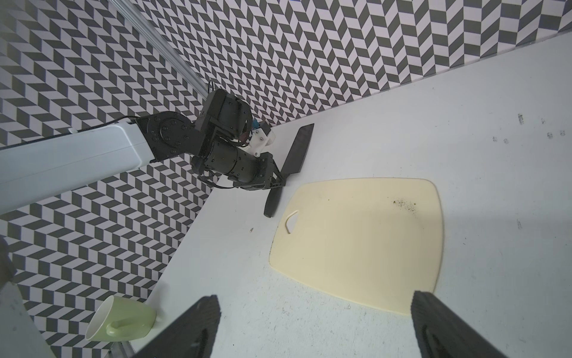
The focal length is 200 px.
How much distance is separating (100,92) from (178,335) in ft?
2.496

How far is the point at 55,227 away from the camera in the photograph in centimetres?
50.5

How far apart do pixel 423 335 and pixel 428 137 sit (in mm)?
348

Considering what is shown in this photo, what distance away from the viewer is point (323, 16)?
1.416 ft

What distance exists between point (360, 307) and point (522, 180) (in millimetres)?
246

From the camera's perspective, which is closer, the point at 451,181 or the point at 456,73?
the point at 451,181

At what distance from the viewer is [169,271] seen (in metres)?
0.540

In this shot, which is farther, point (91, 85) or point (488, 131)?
point (91, 85)

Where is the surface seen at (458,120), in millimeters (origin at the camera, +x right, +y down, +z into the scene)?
(281, -96, 334)

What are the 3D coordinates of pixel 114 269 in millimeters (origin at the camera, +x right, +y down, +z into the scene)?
(-520, 241, 591)

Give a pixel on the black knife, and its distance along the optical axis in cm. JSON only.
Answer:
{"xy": [298, 149], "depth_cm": 52.5}

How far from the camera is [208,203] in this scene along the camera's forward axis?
2.020 feet

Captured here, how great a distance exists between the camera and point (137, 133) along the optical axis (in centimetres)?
27.8

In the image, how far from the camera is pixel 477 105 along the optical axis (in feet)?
1.085

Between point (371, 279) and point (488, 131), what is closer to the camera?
point (371, 279)

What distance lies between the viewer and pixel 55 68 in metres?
0.505

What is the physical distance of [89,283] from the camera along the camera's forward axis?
1.806 ft

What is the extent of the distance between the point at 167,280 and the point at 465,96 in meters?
0.757
